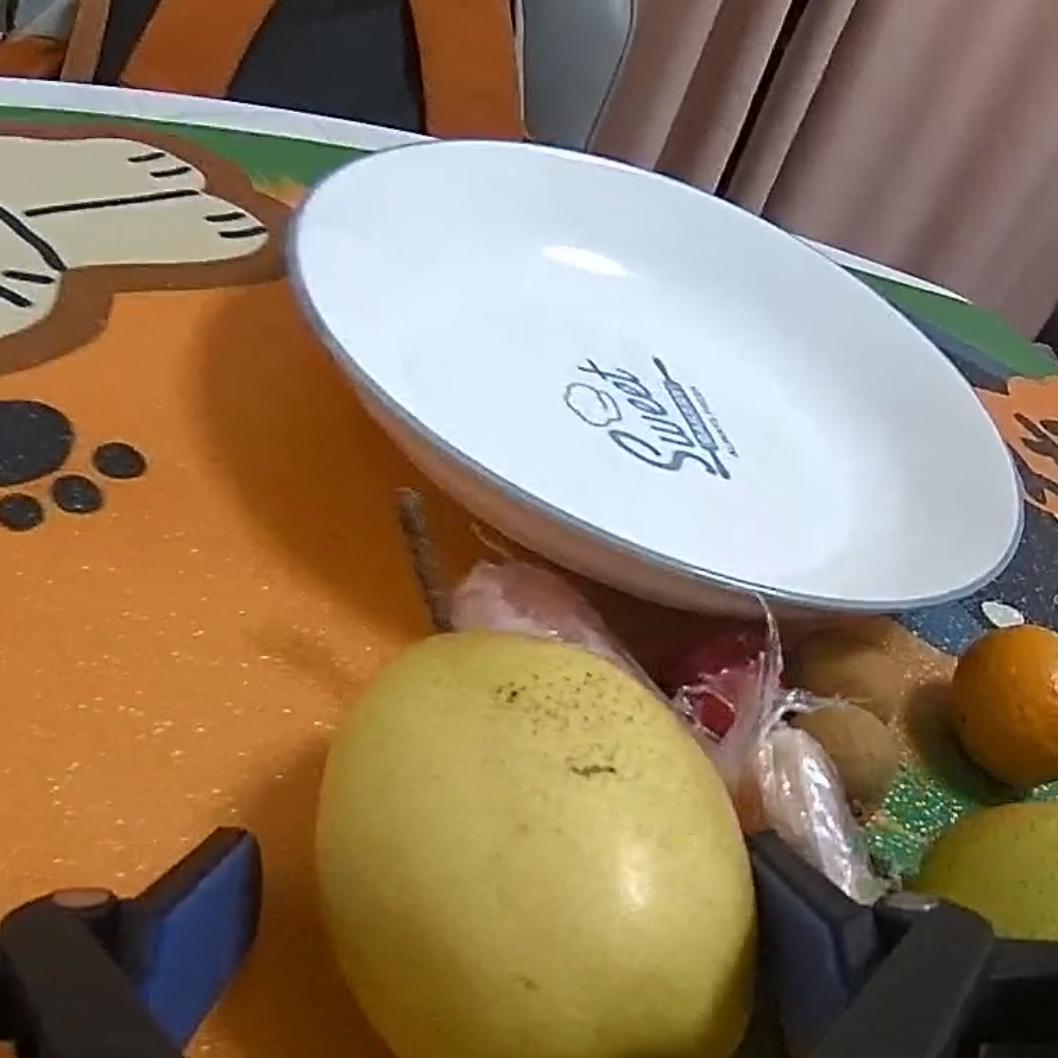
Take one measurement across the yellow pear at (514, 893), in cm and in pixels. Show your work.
Physical size: about 5.7 cm
Edges: (365, 1020), (697, 741)
Size in the image = sqrt((697 - 365)^2 + (1020 - 741)^2) = 434 px
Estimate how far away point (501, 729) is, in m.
0.128
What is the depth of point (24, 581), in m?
0.189
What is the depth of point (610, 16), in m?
0.633
